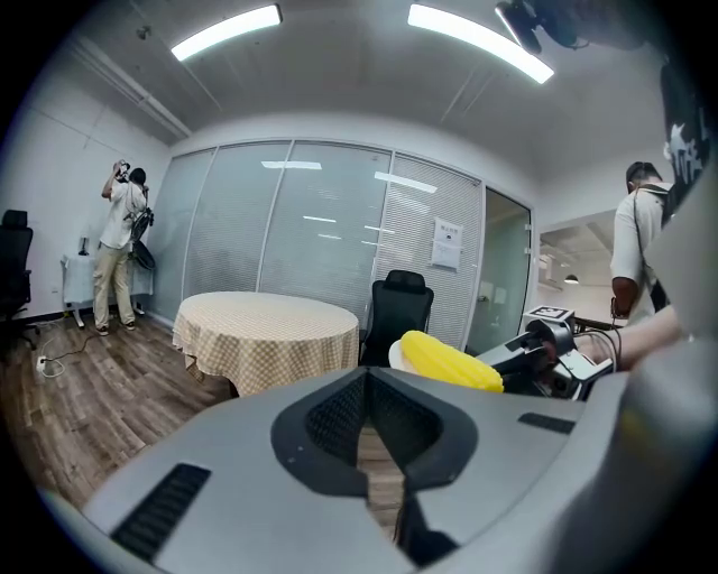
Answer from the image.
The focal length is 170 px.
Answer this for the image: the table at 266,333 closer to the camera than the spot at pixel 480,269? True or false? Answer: true
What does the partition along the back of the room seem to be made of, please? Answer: It seems to be made of glass panels set in a slim frame.
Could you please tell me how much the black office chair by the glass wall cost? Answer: I'm sorry, but I can't tell the chair's price from the photo.
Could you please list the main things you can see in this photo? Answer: I can see a round table with a checked cloth, black office chairs, a yellow corn-like object, gripper devices, a glass partition with blinds, ceiling lights and a few people.
